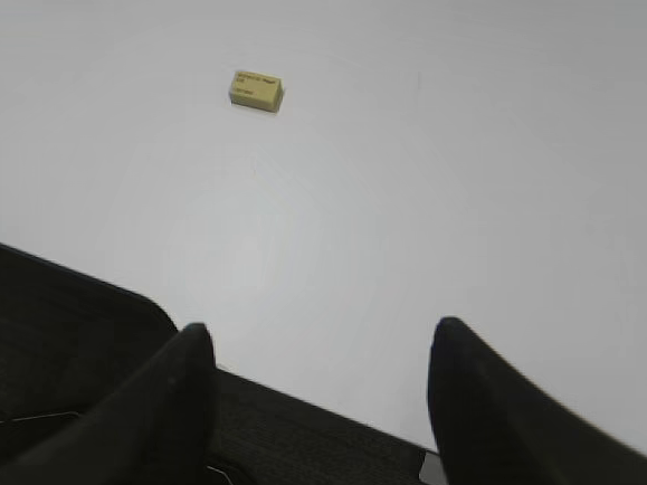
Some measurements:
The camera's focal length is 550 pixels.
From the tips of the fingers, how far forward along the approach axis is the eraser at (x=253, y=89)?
28.3 cm more.
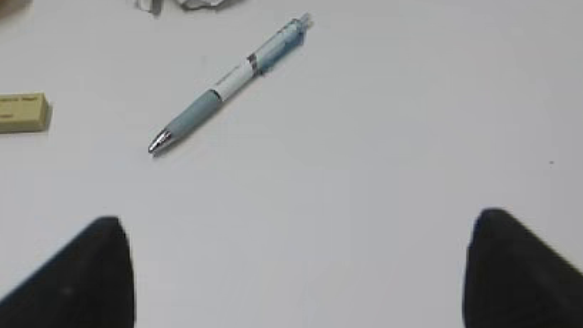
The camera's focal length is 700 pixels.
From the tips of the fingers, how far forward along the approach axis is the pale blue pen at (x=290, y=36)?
33.4 cm more.
